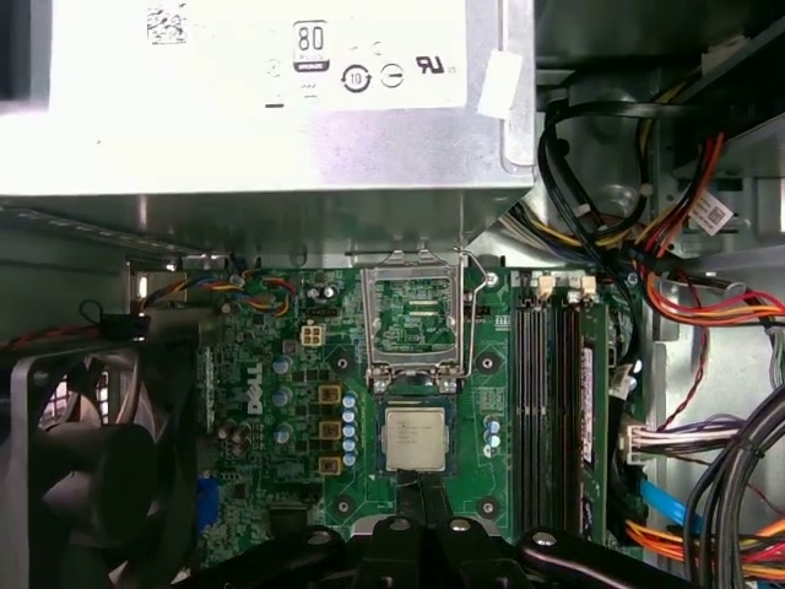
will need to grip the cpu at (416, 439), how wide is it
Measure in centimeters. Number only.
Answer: 3.4
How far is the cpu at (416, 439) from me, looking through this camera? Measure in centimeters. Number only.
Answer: 24.8
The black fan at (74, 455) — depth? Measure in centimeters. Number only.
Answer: 14.6
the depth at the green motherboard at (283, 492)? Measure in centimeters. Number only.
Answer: 25.6
